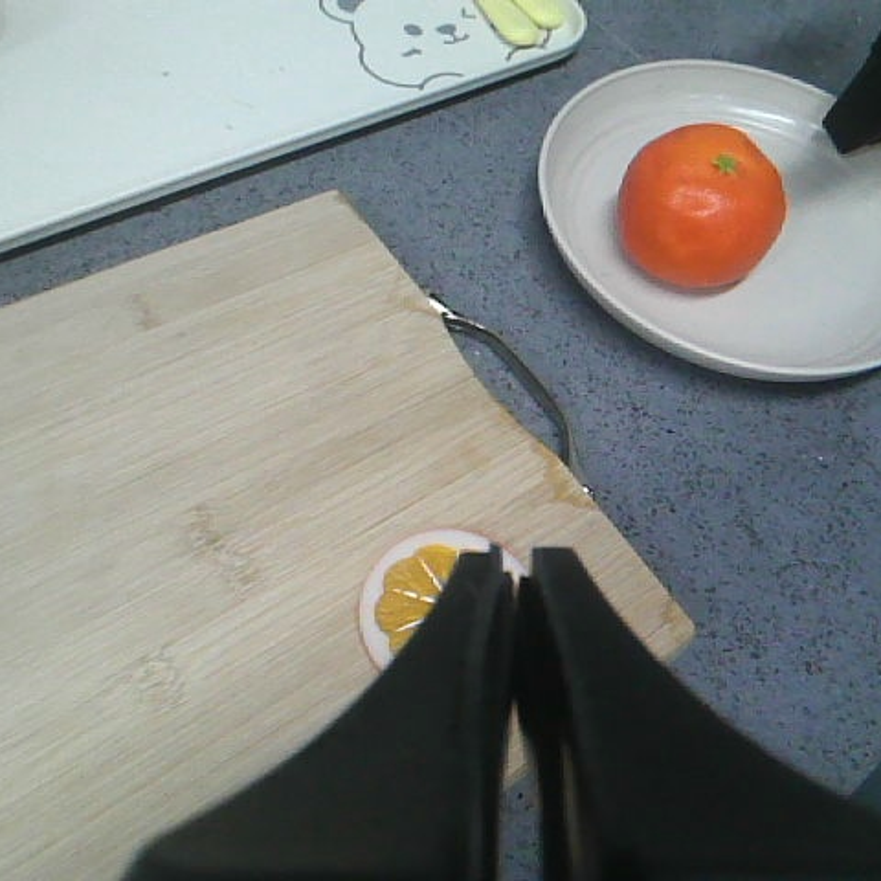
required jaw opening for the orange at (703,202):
3 inches.
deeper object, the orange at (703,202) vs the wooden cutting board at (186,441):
The orange.
